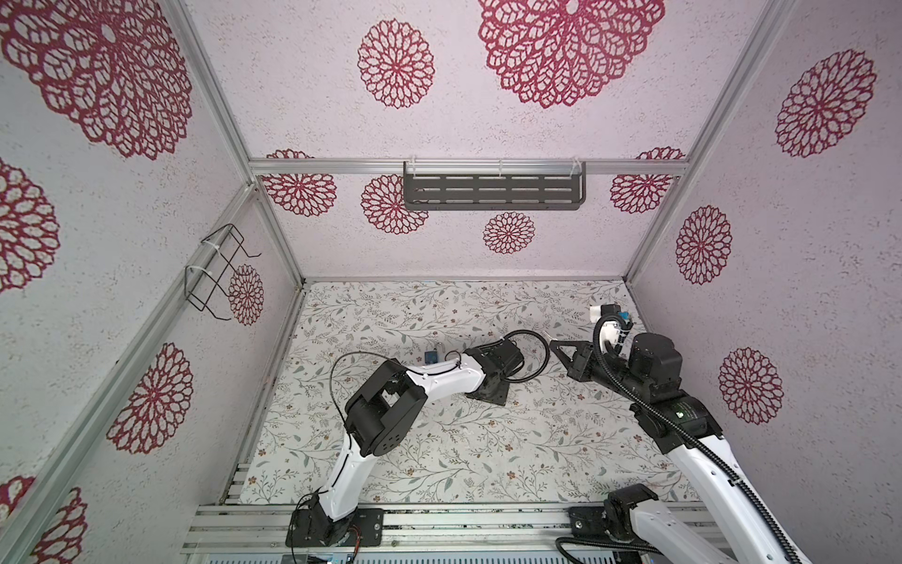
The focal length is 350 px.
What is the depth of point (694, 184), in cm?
96.3
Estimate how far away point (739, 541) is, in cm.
42.6
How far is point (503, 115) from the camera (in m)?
0.862
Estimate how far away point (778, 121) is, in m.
0.719
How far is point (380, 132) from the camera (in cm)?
89.0
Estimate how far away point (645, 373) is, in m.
0.537
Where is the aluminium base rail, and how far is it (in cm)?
(437, 529), 76.6 cm
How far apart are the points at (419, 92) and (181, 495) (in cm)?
103.2
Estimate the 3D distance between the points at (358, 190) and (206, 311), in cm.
51.0
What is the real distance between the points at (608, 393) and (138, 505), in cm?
106.0
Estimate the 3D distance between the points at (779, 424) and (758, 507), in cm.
43.0
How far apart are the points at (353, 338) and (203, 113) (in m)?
0.659
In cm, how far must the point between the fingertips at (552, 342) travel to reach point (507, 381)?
20.1
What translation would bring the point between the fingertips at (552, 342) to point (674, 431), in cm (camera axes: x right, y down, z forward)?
10.3, 10.3, -22.6
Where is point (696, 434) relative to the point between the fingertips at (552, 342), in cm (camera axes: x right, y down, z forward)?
13.3, 10.7, -22.6
